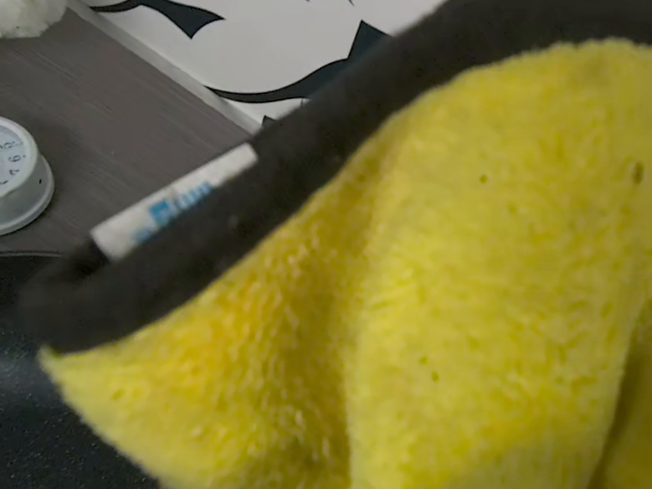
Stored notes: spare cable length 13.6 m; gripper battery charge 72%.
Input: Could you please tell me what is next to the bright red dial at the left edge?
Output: The round dial-like object at the left edge is white or light grey rather than red, and it sits on a grey-brown surface.
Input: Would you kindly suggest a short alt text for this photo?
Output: Close-up of fluffy fabric with dark edging
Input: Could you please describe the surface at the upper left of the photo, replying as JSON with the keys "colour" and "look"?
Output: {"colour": "grey-brown", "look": "wood grain"}
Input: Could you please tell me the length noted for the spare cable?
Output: 13.6 m
Input: From this vantage point, how far off is the cloth at (x=530, y=309)?
Output: 2.5 inches
